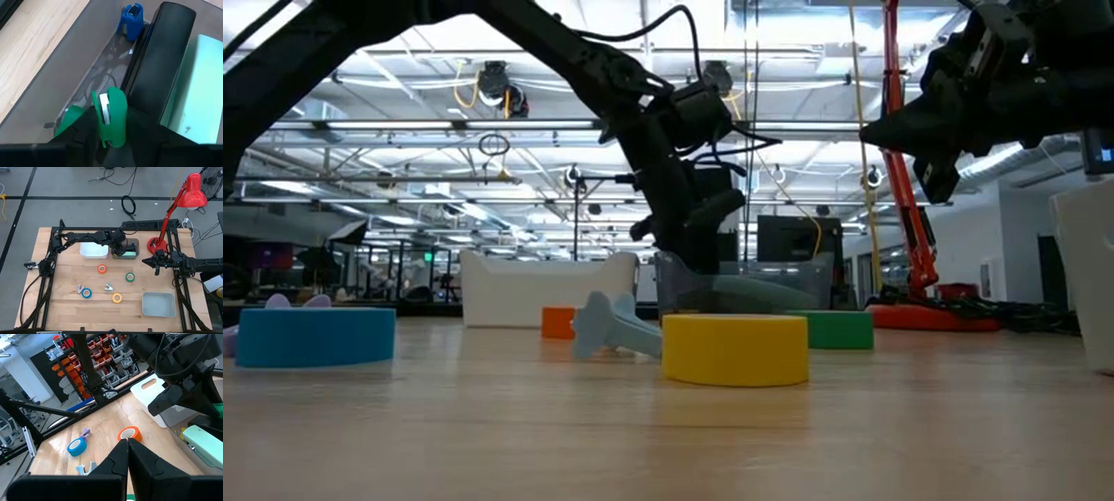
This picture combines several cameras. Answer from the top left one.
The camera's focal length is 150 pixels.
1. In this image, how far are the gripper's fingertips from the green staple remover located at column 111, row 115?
1.6 cm
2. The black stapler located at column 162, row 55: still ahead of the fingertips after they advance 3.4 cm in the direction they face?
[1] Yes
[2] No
[2]
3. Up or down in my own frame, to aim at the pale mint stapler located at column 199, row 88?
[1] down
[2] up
[2]
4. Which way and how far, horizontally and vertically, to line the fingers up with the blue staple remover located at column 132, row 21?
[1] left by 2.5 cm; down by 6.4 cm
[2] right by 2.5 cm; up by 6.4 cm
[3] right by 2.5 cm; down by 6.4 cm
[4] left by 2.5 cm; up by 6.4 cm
[2]
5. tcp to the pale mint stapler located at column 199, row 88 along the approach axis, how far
0.7 cm
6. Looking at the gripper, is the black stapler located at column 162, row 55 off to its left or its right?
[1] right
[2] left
[1]
